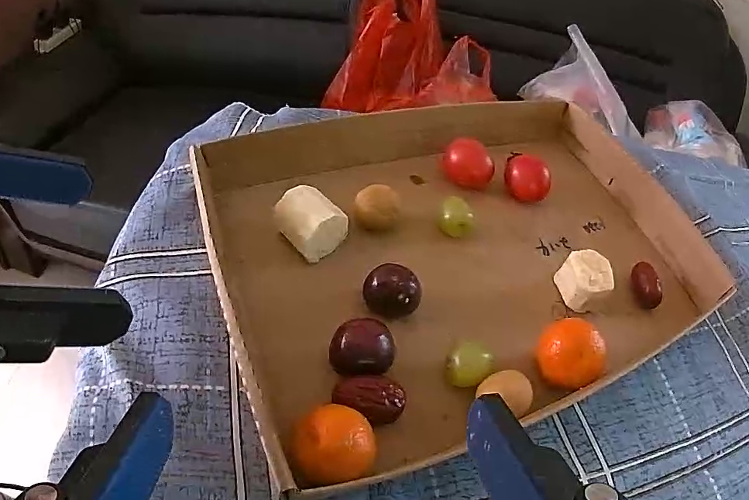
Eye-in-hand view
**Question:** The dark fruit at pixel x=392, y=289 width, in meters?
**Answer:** 0.029 m

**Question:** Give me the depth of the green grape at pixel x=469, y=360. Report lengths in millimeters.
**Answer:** 212 mm

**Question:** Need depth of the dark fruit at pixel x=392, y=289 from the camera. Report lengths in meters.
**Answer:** 0.230 m

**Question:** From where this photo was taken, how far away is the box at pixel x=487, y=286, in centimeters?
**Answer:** 25.7 cm

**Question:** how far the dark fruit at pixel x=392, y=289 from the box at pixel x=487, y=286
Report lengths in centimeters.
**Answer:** 6.5 cm

